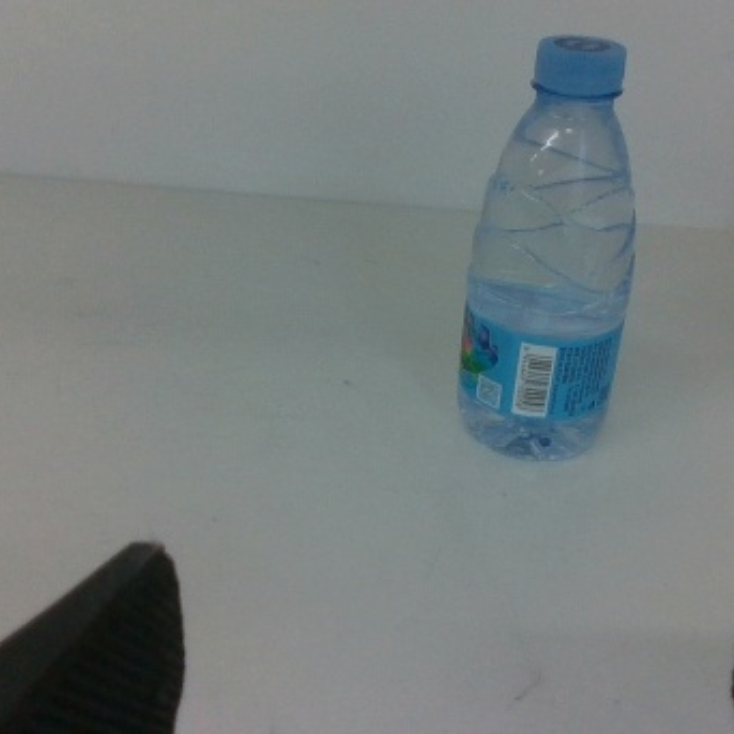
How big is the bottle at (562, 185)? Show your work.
True span ≈ 17.0 cm
Edges: (524, 458), (584, 38)
Apparent span = sqrt((584 - 524)^2 + (458 - 38)^2) = 424 px
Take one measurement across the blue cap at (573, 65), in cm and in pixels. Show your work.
True span ≈ 3.1 cm
Edges: (538, 61), (623, 71)
Apparent span = sqrt((623 - 538)^2 + (71 - 61)^2) = 86 px
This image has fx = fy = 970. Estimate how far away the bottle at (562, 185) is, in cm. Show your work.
Depth = focal length * true span / apparent span = 970 * 17.0 / 424 = 38.9 cm
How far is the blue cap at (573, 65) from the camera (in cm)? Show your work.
Depth = focal length * true span / apparent span = 970 * 3.1 / 86 = 35.0 cm
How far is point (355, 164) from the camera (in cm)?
63.2
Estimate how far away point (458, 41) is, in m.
0.59
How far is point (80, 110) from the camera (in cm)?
61.6
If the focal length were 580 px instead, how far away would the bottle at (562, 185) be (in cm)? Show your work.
Depth = focal length * true span / apparent span = 580 * 17.0 / 424 = 23.3 cm
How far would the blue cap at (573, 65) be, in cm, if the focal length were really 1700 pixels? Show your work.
Depth = focal length * true span / apparent span = 1700 * 3.1 / 86 = 61.3 cm
